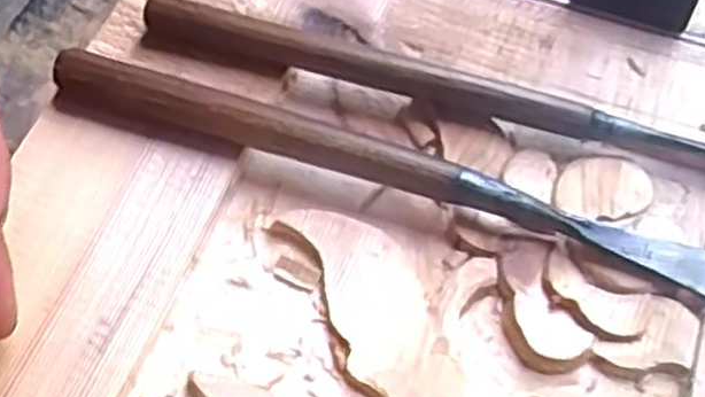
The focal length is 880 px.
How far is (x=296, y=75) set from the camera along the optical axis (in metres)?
0.342

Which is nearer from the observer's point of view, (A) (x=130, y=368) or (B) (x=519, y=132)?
(A) (x=130, y=368)

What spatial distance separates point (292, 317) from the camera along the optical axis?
0.295m

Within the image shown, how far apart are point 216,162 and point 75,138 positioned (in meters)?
0.053

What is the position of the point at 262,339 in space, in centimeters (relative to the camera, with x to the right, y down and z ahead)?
(-3.0, 4.7, 29.0)

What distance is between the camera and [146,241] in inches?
11.72

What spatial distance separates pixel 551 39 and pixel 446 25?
43mm

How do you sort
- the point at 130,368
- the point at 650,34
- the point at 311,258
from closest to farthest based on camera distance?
the point at 130,368, the point at 311,258, the point at 650,34

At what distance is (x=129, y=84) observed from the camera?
310 mm

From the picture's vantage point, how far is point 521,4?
36.7cm

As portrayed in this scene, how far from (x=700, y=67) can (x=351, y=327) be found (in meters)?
0.179

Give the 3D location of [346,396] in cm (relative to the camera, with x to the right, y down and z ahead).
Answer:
(-0.2, 6.4, 28.2)

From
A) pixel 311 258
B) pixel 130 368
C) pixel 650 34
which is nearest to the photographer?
pixel 130 368

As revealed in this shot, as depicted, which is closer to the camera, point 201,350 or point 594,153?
point 201,350

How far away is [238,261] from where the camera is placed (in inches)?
12.00

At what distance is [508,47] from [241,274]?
5.59 inches

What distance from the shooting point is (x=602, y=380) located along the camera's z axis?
290 millimetres

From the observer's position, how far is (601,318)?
0.969 feet

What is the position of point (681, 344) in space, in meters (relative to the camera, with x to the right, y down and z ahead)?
(0.108, 0.048, 0.292)

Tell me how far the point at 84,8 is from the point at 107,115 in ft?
0.369

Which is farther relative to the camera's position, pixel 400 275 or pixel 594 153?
pixel 594 153

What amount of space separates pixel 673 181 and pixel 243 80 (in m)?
0.166

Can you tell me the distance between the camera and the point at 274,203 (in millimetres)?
318
